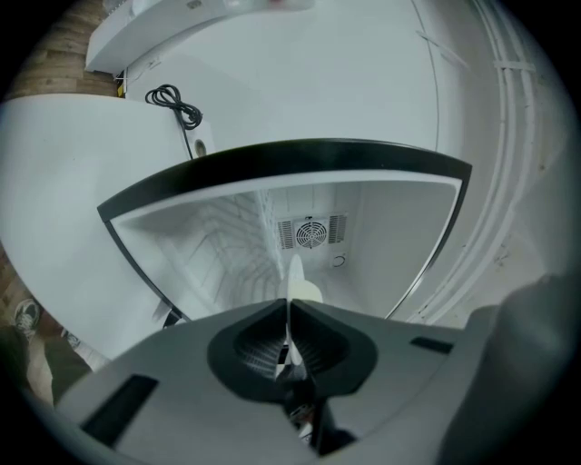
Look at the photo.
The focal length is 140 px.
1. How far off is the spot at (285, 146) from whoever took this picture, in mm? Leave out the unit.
75
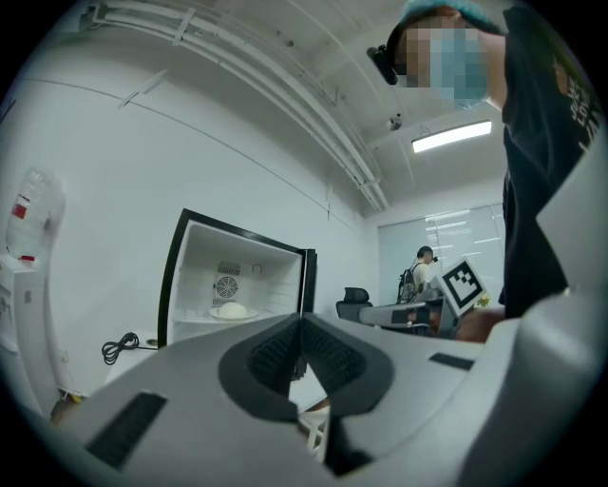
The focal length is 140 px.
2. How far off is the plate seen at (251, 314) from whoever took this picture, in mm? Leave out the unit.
421
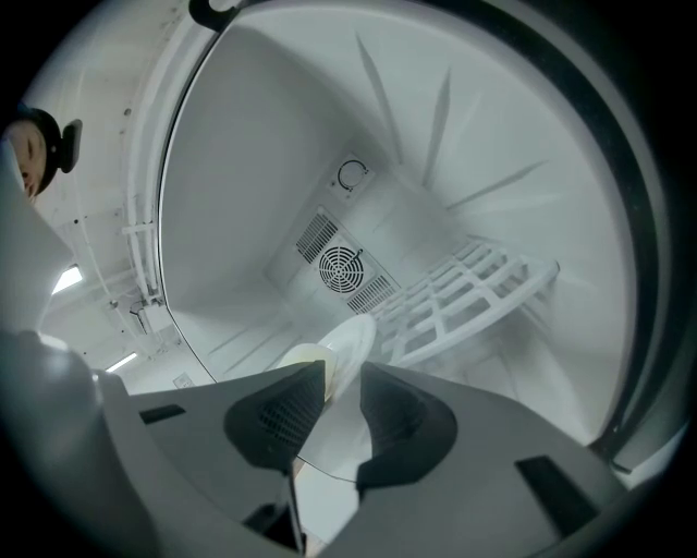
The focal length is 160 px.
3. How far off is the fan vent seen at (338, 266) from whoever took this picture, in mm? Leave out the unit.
267
